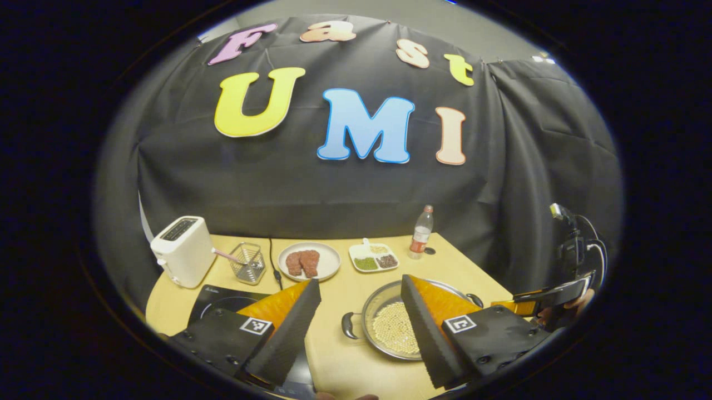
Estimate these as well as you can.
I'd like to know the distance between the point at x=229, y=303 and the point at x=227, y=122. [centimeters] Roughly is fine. roughly 64 centimetres
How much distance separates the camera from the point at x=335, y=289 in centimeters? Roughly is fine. roughly 45 centimetres
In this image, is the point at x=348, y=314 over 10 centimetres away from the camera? yes
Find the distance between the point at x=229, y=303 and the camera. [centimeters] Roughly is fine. roughly 27 centimetres
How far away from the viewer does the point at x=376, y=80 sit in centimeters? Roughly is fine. roughly 54 centimetres
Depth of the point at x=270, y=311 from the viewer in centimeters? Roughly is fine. roughly 8 centimetres
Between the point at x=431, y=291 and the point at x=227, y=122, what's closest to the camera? the point at x=431, y=291
